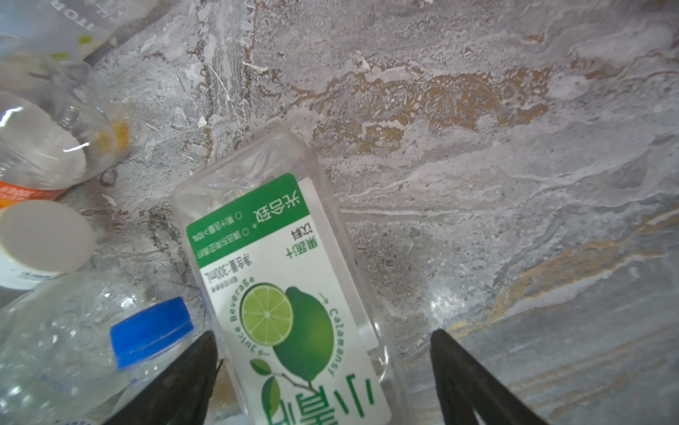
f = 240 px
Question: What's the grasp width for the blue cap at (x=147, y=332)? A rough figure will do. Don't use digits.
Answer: two centimetres

